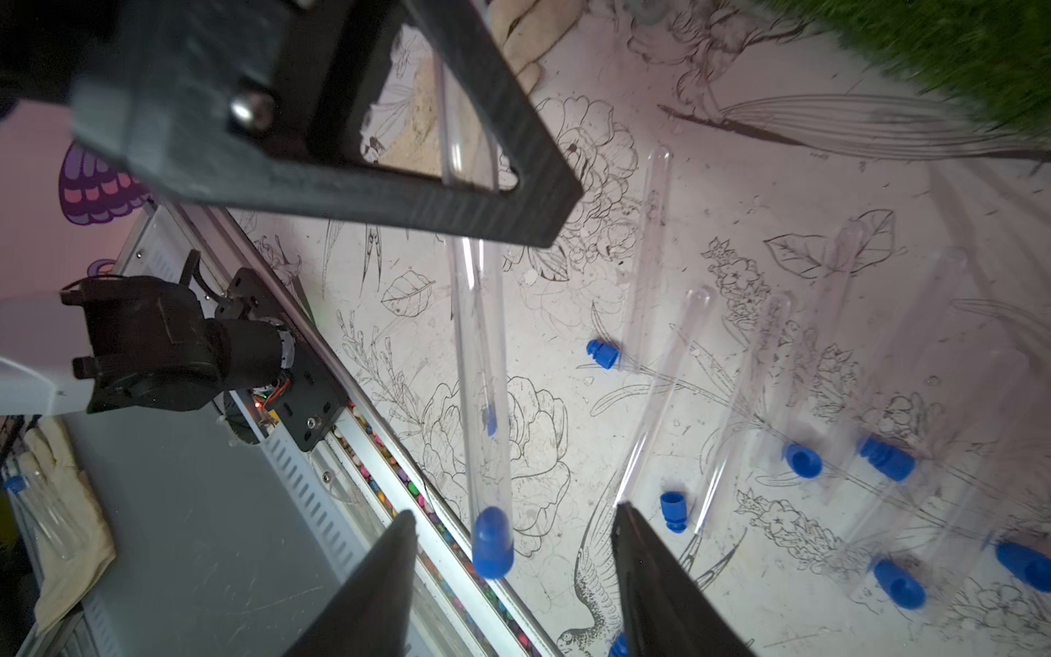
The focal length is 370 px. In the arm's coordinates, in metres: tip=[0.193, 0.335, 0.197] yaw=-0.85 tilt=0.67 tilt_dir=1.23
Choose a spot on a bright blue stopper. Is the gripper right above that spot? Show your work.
Bright blue stopper: pixel (895, 580)
Spot straight below the gripper: (612, 425)
Offset right in the picture ~ 0.147 m
Offset up in the picture ~ -0.064 m
Picture right, in the arm's axes = (cos(yaw), sin(yaw)) = (cos(-0.85), sin(-0.85)) = (0.660, -0.751)
Picture up, in the arm's axes = (-sin(yaw), cos(yaw)) = (0.751, 0.660)
Move = offset right * picture right + offset up * picture up = 0.147 * (0.660, -0.751) + (-0.064) * (0.751, 0.660) = (0.049, -0.153) m
Target = tip + move = (0.193, 0.335) + (0.049, -0.153) = (0.242, 0.182) m
Length of the move = sqrt(0.049**2 + (-0.153)**2) = 0.161 m
Lined up (within 0.02 m)? 0.161 >= 0.02, so no
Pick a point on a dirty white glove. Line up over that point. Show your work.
Dirty white glove: pixel (531, 23)
Spot straight below the gripper: (612, 425)
Offset right in the picture ~ -0.054 m
Offset up in the picture ~ 0.295 m
Picture right, in the arm's axes = (cos(yaw), sin(yaw)) = (cos(-0.85), sin(-0.85)) = (0.660, -0.751)
Picture up, in the arm's axes = (-sin(yaw), cos(yaw)) = (0.751, 0.660)
Move = offset right * picture right + offset up * picture up = -0.054 * (0.660, -0.751) + 0.295 * (0.751, 0.660) = (0.186, 0.235) m
Target = tip + move = (0.193, 0.335) + (0.186, 0.235) = (0.379, 0.570) m
Length of the move = sqrt(0.186**2 + 0.235**2) = 0.300 m
Lined up to begin with (within 0.02 m)? 0.300 >= 0.02, so no
